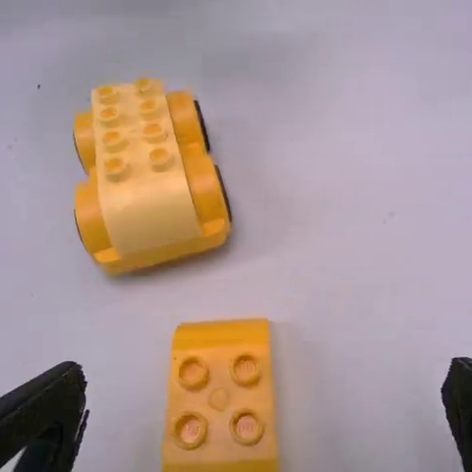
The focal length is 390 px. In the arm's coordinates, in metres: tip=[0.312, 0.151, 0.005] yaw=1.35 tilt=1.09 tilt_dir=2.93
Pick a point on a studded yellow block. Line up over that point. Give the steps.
Studded yellow block: pixel (220, 403)
Going straight down, the gripper lands at: (269, 404)
Offset right in the picture ≈ -0.015 m
Offset up in the picture ≈ 0.001 m
Picture right, in the arm's axes = (cos(yaw), sin(yaw)) = (cos(1.35), sin(1.35)) = (0.219, 0.976)
Picture up, in the arm's axes = (-sin(yaw), cos(yaw)) = (-0.976, 0.219)
Move = offset right × picture right + offset up × picture up = -0.015 × (0.219, 0.976) + 0.001 × (-0.976, 0.219) = (-0.004, -0.014) m
New position = tip + move = (0.312, 0.151) + (-0.004, -0.014) = (0.308, 0.137) m
Distance to move = √((-0.004)² + (-0.014)²) = 0.015 m
Lined up to begin with (within 0.02 m)? 0.015 < 0.02, so yes
